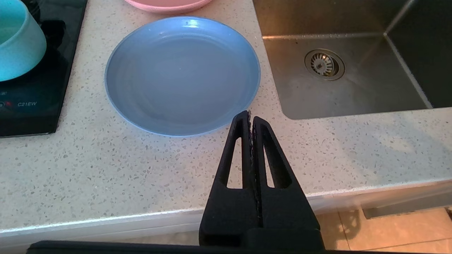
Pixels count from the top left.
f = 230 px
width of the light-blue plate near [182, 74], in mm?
192 mm
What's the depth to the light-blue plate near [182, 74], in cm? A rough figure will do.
31 cm
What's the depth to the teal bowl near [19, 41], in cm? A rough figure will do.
26 cm
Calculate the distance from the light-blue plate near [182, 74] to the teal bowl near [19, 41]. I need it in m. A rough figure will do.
0.19 m
